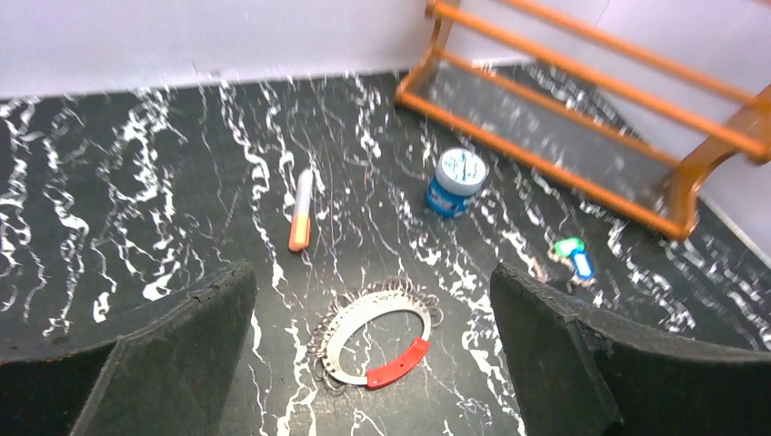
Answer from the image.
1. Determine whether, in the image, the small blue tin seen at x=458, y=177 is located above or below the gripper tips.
above
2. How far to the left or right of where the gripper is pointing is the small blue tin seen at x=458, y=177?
right by 103 mm
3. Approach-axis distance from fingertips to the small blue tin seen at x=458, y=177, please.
277 mm
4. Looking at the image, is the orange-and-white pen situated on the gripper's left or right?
left
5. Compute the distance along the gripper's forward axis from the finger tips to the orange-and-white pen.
224 mm
